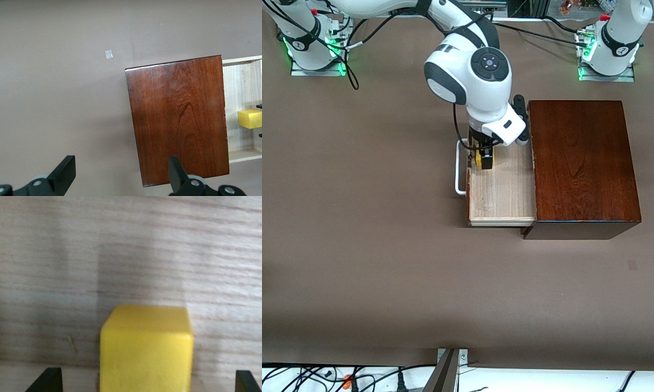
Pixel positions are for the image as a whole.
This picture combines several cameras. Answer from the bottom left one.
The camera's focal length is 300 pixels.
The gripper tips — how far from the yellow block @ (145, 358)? 1.6 cm
